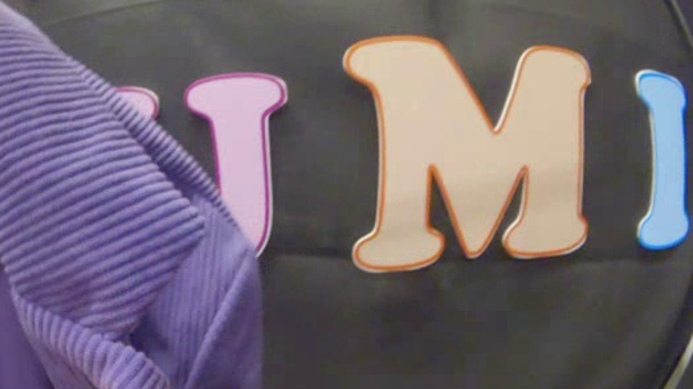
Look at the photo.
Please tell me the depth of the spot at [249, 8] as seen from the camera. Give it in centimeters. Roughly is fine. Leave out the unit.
47
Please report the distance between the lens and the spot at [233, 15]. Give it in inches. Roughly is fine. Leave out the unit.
19
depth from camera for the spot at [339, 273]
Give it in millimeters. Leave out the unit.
520
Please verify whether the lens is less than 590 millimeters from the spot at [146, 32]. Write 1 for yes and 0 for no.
1
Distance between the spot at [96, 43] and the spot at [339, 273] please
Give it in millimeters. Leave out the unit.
473
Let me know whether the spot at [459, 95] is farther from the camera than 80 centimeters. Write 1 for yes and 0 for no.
0
